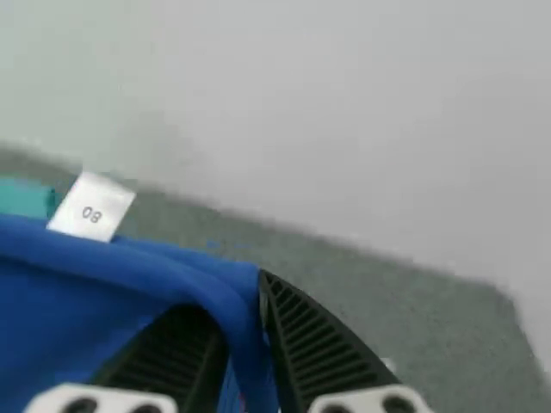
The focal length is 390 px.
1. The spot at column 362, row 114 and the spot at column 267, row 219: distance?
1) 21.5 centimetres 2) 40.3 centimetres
1) 21.5 centimetres
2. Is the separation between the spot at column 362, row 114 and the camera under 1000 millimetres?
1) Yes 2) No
1) Yes
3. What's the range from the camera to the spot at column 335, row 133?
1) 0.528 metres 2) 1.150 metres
1) 0.528 metres
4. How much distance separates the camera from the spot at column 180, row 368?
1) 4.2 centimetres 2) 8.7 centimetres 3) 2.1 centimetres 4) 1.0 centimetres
2) 8.7 centimetres
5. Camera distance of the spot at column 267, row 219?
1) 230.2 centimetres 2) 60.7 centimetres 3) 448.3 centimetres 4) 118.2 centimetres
2) 60.7 centimetres
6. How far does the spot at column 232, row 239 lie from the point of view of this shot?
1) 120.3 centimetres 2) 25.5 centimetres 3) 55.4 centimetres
3) 55.4 centimetres
